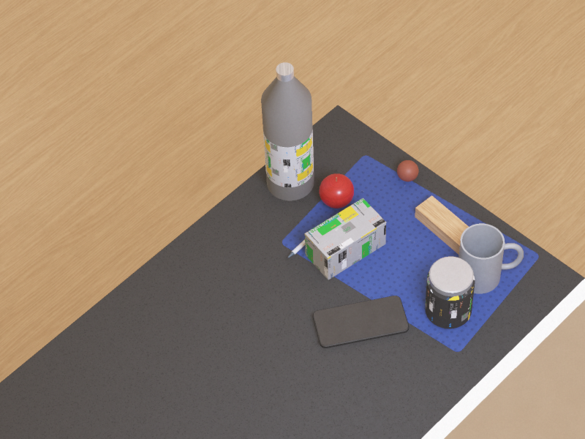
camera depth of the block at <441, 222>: 2.87 m
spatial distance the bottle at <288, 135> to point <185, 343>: 0.40 m
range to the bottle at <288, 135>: 2.79 m
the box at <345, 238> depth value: 2.80 m
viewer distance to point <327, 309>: 2.78 m
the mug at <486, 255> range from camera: 2.83 m
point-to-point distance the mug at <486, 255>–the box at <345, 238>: 0.25 m
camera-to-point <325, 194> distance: 2.89 m
